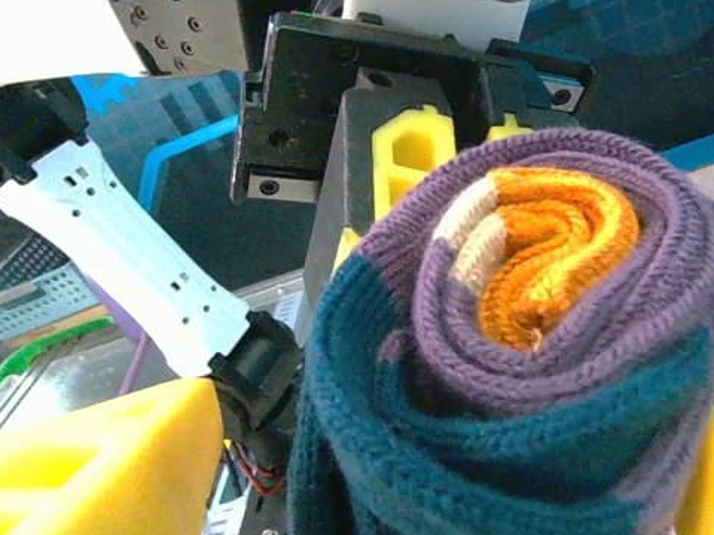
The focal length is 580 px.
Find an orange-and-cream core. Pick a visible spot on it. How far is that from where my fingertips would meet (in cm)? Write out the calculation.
Where the fingertips would meet: at (434, 407), depth ≈ 9.3 cm
Orange-and-cream core: at (551, 253), depth ≈ 7.5 cm
Ahead = object depth − fingertip depth = 7.5 − 9.3 = -1.8 cm
Right of the fingertips ≈ 1.5 cm
Down from the fingertips ≈ -2.7 cm
Distance = √(ahead² + right² + down²) = √((-1.8)² + 1.5² + (-2.7)²) = 3.6 cm
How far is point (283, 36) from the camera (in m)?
0.136
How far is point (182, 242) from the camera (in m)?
0.826
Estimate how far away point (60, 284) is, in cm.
87.3
